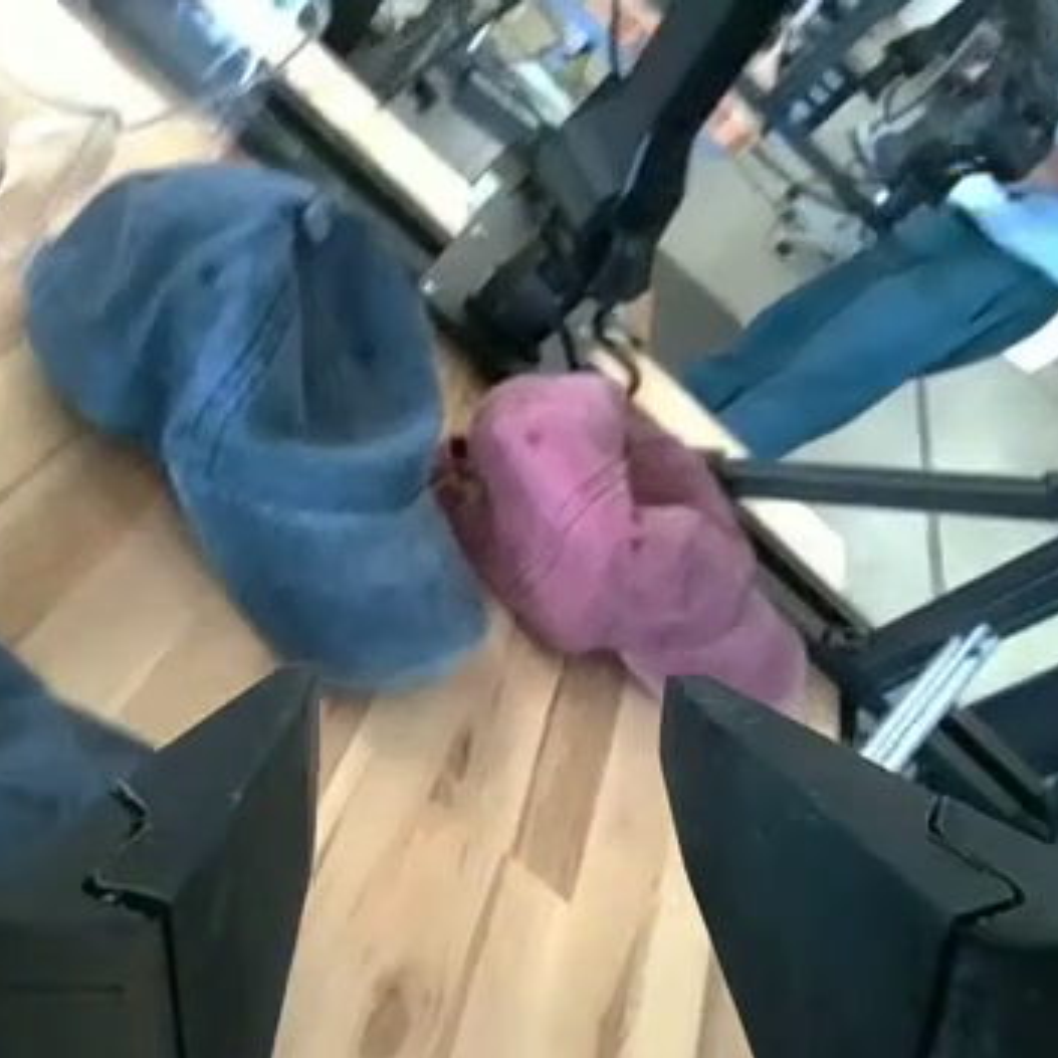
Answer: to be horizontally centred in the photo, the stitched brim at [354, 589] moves right.
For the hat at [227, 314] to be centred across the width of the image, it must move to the right.
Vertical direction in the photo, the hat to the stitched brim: down.
